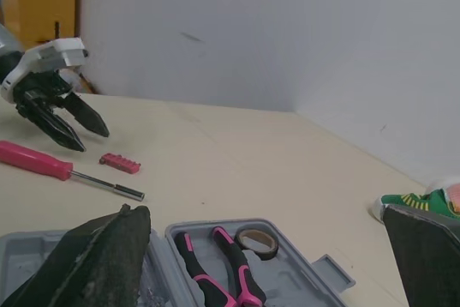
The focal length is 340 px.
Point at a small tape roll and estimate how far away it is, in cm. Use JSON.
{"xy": [258, 241], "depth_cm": 34.1}
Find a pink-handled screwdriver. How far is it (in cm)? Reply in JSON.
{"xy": [7, 153], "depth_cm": 36.2}
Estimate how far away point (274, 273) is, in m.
0.304
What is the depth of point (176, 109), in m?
0.711
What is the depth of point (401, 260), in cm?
8.9
